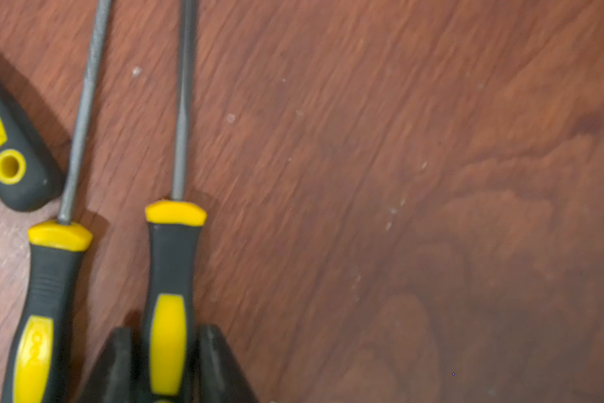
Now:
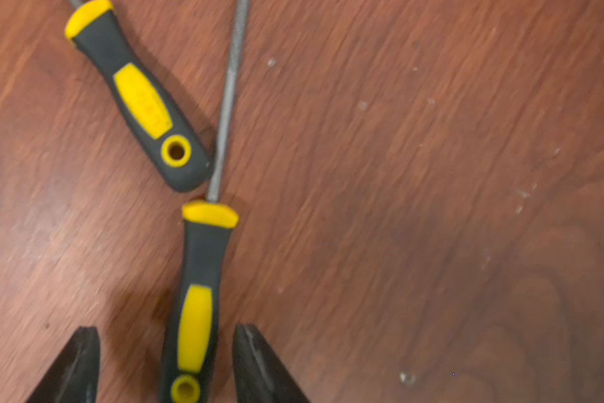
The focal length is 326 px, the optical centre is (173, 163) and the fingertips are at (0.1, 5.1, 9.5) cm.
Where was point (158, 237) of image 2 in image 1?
[13, 259]
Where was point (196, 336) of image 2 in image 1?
[35, 374]
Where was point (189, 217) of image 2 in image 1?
[34, 239]
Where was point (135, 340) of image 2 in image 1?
out of view
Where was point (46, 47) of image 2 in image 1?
out of view
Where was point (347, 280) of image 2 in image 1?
[214, 304]
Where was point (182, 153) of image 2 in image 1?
[16, 169]
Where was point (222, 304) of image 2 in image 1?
[77, 333]
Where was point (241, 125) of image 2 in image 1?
[104, 137]
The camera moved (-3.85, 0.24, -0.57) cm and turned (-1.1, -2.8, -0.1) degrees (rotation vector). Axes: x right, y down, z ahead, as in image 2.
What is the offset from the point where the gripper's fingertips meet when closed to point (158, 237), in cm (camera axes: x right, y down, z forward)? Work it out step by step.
In image 1: (13, 259)
Lens distortion: small
Corrected for the turn = (13, 259) rotated by (1.1, 2.8, 0.1) degrees = (33, 250)
Shift in x = 33 - 158 = -125 px
Pixels from centre = 33 - 173 = -140 px
Depth = (focal length * move right - pixels from centre * move ahead) / shift = (326 * (-3.85) - (-140) * (-0.57)) / (-125) = (-1255.1 - 79.8) / (-125) = -1334.9 / (-125) = 10.7 cm
Right of the camera: about -0.5 cm
Down from the camera: about 2.2 cm
From the fingertips = (right, down, depth) - fingertips = (-0.5, 2.2, 10.7) - (0.1, 5.1, 9.5) = (-0.6, -2.9, 1.2) cm
Would closing now pinch that exact spot? no
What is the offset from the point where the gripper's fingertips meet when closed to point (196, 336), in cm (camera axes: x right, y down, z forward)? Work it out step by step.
In image 1: (35, 374)
Lens distortion: small
Corrected for the turn = (35, 374) rotated by (1.1, 2.8, 0.1) degrees = (55, 361)
Shift in x = 55 - 196 = -141 px
Pixels from centre = 55 - 173 = -118 px
Depth = (focal length * move right - pixels from centre * move ahead) / shift = (326 * (-3.85) - (-118) * (-0.57)) / (-141) = (-1255.1 - 67.26) / (-141) = -1322.36 / (-141) = 9.4 cm
Right of the camera: about 0.7 cm
Down from the camera: about 4.7 cm
From the fingertips = (right, down, depth) - fingertips = (0.7, 4.7, 9.4) - (0.1, 5.1, 9.5) = (0.6, -0.4, -0.1) cm
Would closing now pinch that exact spot? yes
